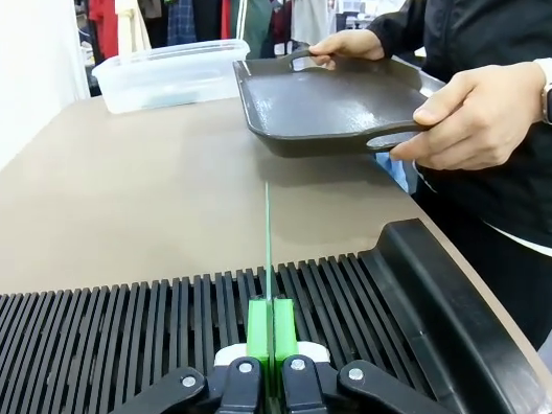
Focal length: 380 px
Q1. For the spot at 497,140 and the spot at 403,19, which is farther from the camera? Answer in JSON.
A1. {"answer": "spot at 403,19"}

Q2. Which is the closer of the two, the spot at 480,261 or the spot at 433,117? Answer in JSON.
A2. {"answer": "spot at 433,117"}

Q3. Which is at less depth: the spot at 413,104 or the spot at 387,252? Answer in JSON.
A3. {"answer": "spot at 387,252"}

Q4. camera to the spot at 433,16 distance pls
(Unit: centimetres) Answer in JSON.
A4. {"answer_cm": 41.5}

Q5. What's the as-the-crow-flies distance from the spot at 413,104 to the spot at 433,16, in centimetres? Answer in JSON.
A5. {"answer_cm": 12.6}

